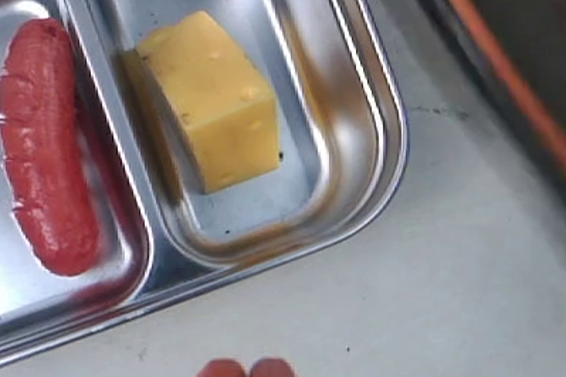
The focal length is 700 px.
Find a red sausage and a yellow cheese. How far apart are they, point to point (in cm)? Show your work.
Red sausage: pixel (53, 204), depth: about 25.2 cm
Yellow cheese: pixel (214, 89), depth: about 25.0 cm
Gap across the image: about 7.1 cm
Depth gap = 25.2 - 25.0 = 0.2 cm
Straight-line distance = sqrt(gap across the image^2 + depth gap^2) = sqrt(7.1^2 + 0.2^2) = 7.1 cm
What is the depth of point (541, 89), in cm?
29.5
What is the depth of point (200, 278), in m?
0.233
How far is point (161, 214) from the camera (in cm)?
23.7
